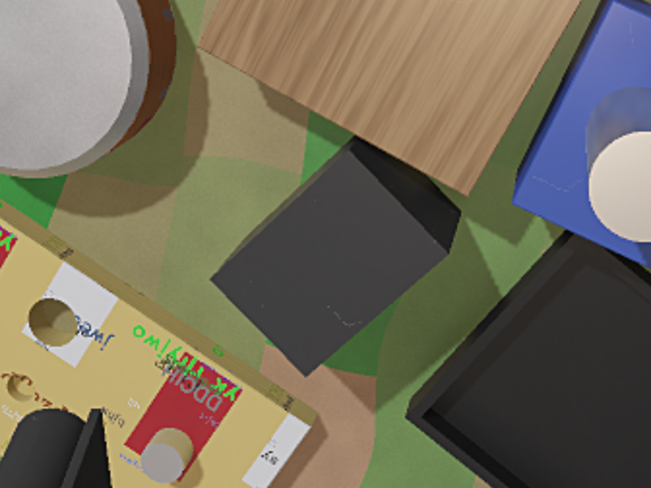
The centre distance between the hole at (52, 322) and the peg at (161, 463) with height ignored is 6 centimetres.
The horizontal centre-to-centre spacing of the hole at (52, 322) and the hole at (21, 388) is 3 centimetres.
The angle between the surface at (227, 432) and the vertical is 90 deg.
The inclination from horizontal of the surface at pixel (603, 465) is 0 deg.
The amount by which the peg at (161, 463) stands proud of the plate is 1 centimetre.
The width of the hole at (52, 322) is 2 centimetres.
